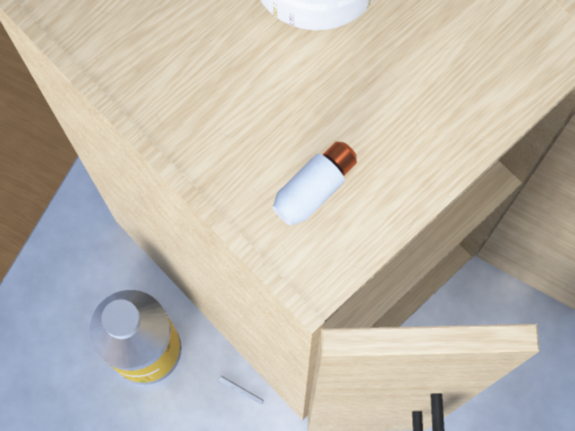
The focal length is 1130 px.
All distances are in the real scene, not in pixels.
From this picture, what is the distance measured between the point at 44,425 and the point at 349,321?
1.228 feet

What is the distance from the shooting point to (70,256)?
1090 millimetres

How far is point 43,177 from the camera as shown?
1836mm

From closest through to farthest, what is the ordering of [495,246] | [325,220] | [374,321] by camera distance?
[325,220]
[374,321]
[495,246]

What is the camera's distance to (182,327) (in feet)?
3.514

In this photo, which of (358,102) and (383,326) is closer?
(358,102)

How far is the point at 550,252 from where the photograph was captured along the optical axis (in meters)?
0.964

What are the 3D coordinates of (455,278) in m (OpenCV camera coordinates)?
(0.161, 0.061, 1.083)

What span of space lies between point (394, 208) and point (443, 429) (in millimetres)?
215

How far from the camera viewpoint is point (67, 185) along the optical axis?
1.109 meters

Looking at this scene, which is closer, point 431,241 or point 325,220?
point 325,220

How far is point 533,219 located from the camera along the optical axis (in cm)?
91.4

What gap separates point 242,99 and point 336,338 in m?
0.138

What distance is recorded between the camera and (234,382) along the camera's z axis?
1057 mm

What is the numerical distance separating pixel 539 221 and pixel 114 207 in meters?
0.366

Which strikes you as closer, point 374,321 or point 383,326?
point 374,321

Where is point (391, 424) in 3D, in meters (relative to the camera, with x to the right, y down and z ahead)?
(0.090, 0.181, 0.974)

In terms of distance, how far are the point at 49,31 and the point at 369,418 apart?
0.449 meters

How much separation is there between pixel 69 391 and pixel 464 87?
0.588 m

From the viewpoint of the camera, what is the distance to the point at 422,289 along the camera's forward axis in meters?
1.071

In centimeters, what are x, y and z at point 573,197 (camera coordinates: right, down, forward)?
(21.0, -1.4, 82.8)

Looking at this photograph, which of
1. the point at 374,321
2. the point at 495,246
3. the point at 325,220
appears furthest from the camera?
the point at 495,246

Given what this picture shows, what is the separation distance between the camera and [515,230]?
960 mm
